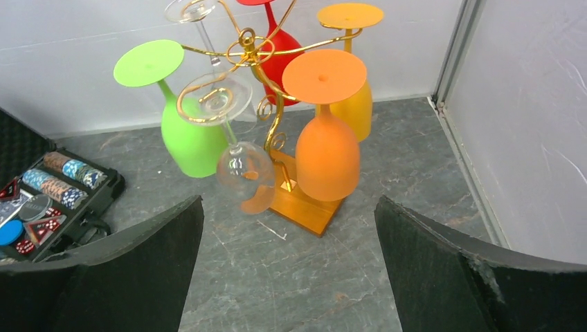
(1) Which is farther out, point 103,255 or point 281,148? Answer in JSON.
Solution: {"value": "point 281,148"}
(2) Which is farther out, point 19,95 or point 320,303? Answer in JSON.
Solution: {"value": "point 19,95"}
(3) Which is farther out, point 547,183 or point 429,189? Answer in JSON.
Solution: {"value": "point 429,189"}
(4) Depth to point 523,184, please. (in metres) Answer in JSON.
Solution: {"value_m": 0.469}
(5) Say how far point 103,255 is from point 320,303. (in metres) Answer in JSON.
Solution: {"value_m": 0.450}
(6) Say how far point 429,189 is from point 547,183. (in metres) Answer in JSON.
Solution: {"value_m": 0.176}
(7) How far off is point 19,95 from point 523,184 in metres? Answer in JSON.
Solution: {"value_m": 1.092}
